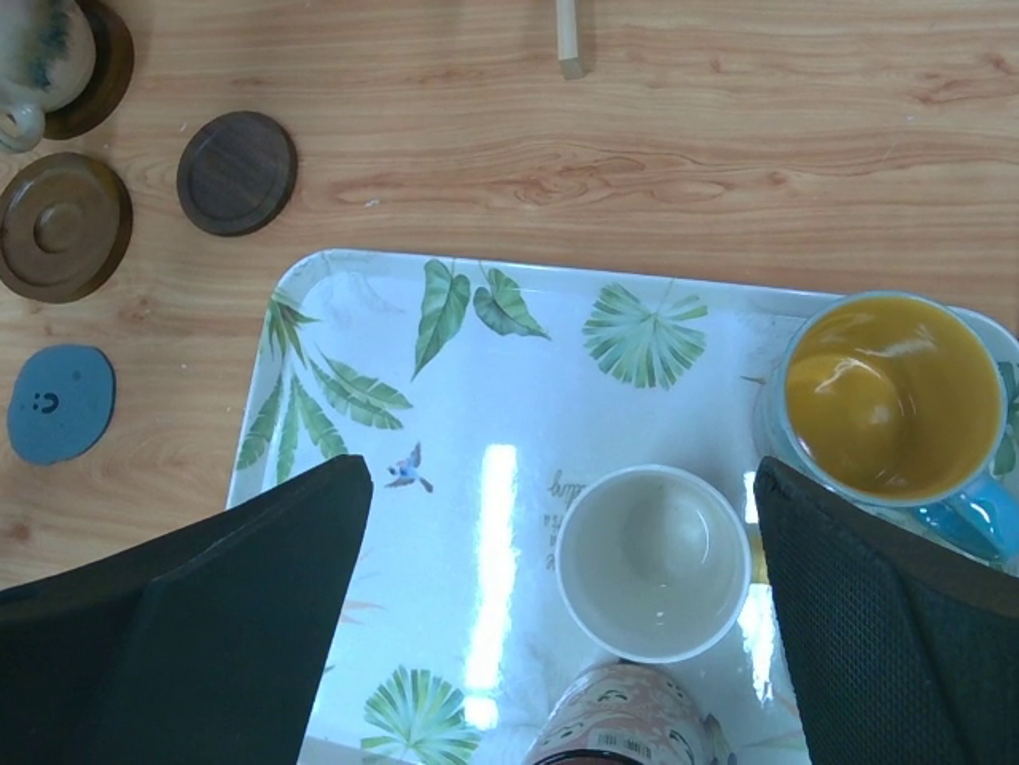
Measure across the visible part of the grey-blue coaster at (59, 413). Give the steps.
Real span ~ 8.4 cm
Edge pixels: (47, 464), (76, 345)
Apparent span = sqrt((76 - 47)**2 + (464 - 345)**2) = 122 px
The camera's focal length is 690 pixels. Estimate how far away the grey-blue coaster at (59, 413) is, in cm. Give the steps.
Depth = focal length * real span / apparent span = 690 * 8.4 / 122 = 47.5 cm
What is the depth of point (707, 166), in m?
0.415
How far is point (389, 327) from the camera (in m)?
0.433
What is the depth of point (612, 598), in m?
0.294
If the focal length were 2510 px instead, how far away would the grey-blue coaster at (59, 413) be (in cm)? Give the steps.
Depth = focal length * real span / apparent span = 2510 * 8.4 / 122 = 172.8 cm
